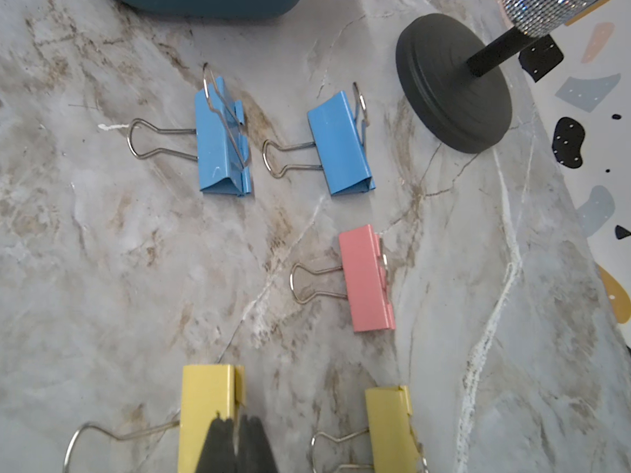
which one closer to camera, the spot at (9, 68) or the larger-looking yellow clip seen at (203, 396)?
The larger-looking yellow clip seen at (203, 396).
Distance of the spot at (415, 193) relative to the larger-looking yellow clip seen at (203, 396)?
20.0 centimetres.
From this vantage point, how far off is the spot at (270, 455)?
7.8 centimetres.
At what distance from the camera does the spot at (28, 347) appear?
11.6 centimetres.
Please determine how far apart the spot at (597, 255) and the spot at (267, 223) are.
36.4 centimetres.
